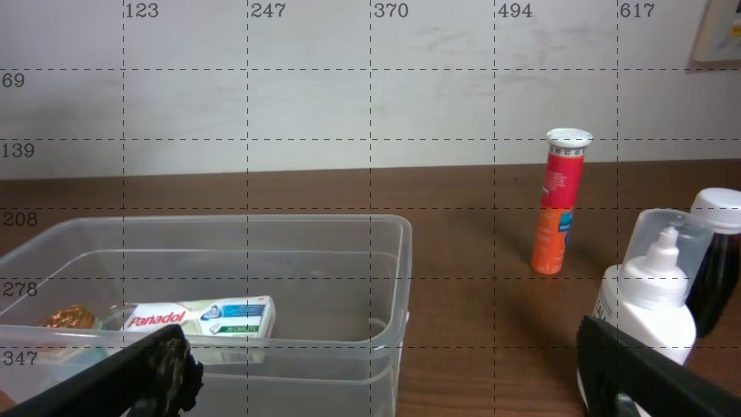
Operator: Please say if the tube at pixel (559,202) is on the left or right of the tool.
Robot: Right.
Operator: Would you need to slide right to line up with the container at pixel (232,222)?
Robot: No.
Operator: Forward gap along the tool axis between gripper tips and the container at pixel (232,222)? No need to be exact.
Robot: 21 cm.
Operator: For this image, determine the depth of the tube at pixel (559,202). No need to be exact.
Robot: 33 cm.
